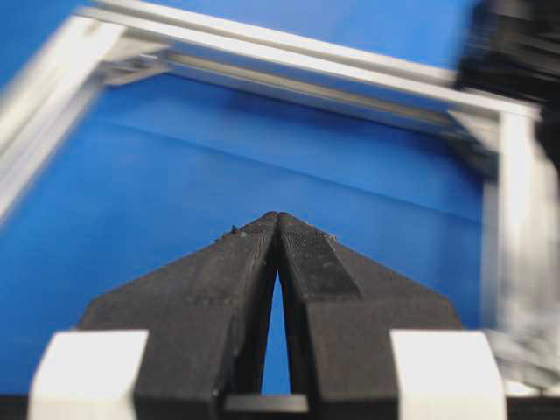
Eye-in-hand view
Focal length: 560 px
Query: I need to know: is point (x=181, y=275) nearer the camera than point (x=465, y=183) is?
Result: Yes.
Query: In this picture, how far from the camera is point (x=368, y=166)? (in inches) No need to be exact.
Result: 13 in.
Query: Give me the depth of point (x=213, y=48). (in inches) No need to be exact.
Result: 14 in.
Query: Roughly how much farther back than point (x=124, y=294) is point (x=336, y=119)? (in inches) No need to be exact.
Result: 11 in.
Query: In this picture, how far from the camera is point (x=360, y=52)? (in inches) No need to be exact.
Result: 14 in.
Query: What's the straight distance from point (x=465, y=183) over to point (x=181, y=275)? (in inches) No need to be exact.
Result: 11 in.
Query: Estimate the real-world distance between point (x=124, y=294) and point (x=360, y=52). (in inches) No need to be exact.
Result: 12 in.
